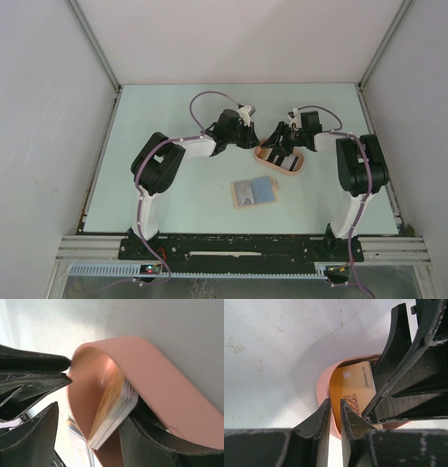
Prompt: What's the range from the camera to point [207, 380], in centimetres? Use a full sentence.
Response: The distance from the camera to point [207, 380] is 11.7 cm.

Prompt: I need to know: is the peach tray seen at [173, 389] nearer the camera than point [40, 367] is? Yes or no?
Response: yes

Prompt: For point [192, 301] and point [33, 382], which is farther from the camera? Use a full sentence.
Response: Ranking point [192, 301] and point [33, 382] by depth, the farther comes out as point [33, 382].

Prompt: From this vantage point, how far off is point [37, 375], in centimetres? Use a full sentence.
Response: From where the picture was taken, point [37, 375] is about 13.2 cm away.

Prompt: how far between the peach tray seen at [173, 389] and point [207, 380]
Give it in centimetres. Use a full sentence.
Response: Measured point to point, the peach tray seen at [173, 389] and point [207, 380] are 2.3 cm apart.

